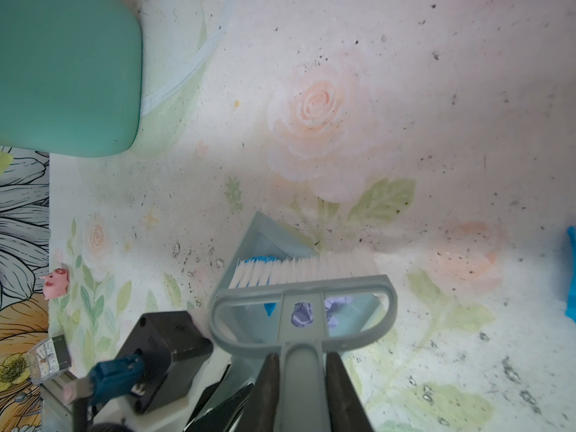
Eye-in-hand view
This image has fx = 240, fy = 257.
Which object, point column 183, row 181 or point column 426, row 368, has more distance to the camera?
Between point column 183, row 181 and point column 426, row 368, the one lying at greater depth is point column 183, row 181.

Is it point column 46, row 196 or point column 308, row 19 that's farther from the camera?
Between point column 46, row 196 and point column 308, row 19, the more distant from the lens is point column 46, row 196.

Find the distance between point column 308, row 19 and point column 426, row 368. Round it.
The distance from point column 308, row 19 to point column 426, row 368 is 27 cm.

